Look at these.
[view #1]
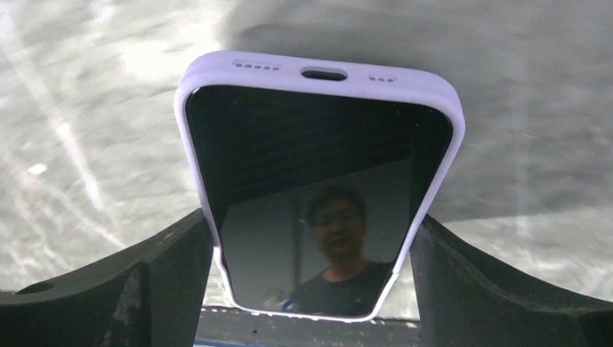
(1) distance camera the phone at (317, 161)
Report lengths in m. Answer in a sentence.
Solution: In this image, the depth of the phone at (317, 161) is roughly 0.112 meters.
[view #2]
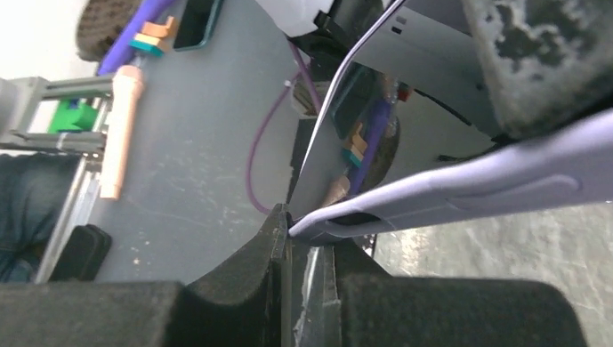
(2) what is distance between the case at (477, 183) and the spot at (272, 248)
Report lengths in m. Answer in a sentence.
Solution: The spot at (272, 248) lies at a distance from the case at (477, 183) of about 0.064 meters.
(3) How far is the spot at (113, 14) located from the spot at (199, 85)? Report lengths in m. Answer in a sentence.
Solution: The direct distance between the spot at (113, 14) and the spot at (199, 85) works out to 0.734 meters.
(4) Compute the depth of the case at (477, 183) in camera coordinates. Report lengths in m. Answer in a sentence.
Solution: By my estimate, the case at (477, 183) is 0.049 meters from the camera.
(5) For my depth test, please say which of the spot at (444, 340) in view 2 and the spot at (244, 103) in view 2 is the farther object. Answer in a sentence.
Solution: Depth comparison of the spot at (444, 340) in view 2 and the spot at (244, 103) in view 2: the farther is the spot at (244, 103) in view 2.
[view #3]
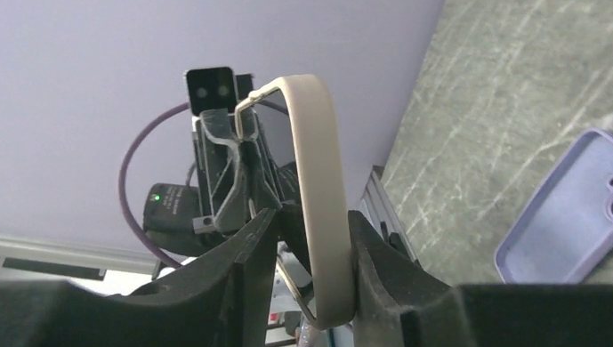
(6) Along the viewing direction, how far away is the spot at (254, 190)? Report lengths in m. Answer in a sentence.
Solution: In camera coordinates, the spot at (254, 190) has a depth of 0.241 meters.
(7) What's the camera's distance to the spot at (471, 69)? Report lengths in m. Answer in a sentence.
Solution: From the lens, the spot at (471, 69) is about 0.479 meters away.
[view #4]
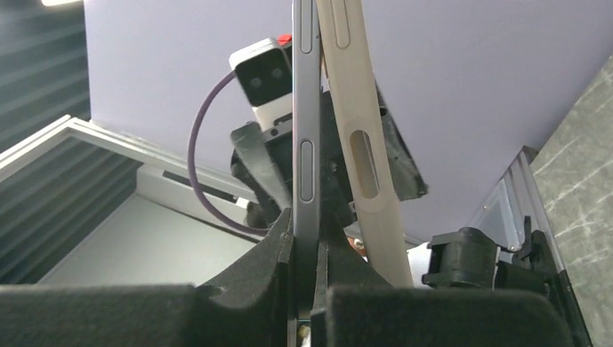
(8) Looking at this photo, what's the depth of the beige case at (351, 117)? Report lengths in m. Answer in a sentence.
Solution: Along the camera's viewing axis, the beige case at (351, 117) is 0.101 meters out.
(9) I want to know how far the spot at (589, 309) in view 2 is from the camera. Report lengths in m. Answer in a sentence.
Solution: The distance between the camera and the spot at (589, 309) in view 2 comes out to 0.303 meters.
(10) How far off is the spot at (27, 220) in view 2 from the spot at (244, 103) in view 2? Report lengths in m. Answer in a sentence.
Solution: The spot at (244, 103) in view 2 and the spot at (27, 220) in view 2 sit about 0.670 meters from each other.
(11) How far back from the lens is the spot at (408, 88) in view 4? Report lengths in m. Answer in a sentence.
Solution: Measured from the camera, the spot at (408, 88) in view 4 is 0.658 meters away.
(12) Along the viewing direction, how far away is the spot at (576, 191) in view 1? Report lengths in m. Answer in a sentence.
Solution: The camera depth at the spot at (576, 191) in view 1 is 0.120 meters.
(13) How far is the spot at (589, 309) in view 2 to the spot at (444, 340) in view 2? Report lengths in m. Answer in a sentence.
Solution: The direct distance between the spot at (589, 309) in view 2 and the spot at (444, 340) in view 2 works out to 0.364 meters.
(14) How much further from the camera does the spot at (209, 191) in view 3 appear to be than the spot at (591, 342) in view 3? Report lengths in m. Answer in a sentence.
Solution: Depth-wise, the spot at (209, 191) in view 3 exceeds the spot at (591, 342) in view 3 by 0.267 meters.
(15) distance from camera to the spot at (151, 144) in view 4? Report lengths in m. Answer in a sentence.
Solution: Relative to the camera, the spot at (151, 144) in view 4 sits at a depth of 0.898 meters.
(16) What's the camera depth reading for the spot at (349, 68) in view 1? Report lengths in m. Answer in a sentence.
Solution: The distance between the camera and the spot at (349, 68) in view 1 comes out to 0.096 meters.
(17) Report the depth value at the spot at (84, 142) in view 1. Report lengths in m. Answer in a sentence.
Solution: Seen from the camera, the spot at (84, 142) in view 1 lies at a depth of 0.160 meters.
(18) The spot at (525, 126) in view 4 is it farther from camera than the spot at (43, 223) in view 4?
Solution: No.
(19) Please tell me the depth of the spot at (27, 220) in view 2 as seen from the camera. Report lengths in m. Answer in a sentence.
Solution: The estimated depth of the spot at (27, 220) in view 2 from the camera is 0.902 meters.
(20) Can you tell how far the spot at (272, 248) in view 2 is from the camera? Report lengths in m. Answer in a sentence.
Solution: The depth of the spot at (272, 248) in view 2 is 0.102 meters.
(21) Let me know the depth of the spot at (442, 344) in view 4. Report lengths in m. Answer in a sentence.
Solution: By my estimate, the spot at (442, 344) in view 4 is 0.031 meters from the camera.
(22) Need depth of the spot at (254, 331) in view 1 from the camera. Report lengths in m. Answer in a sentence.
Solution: By my estimate, the spot at (254, 331) in view 1 is 0.277 meters from the camera.
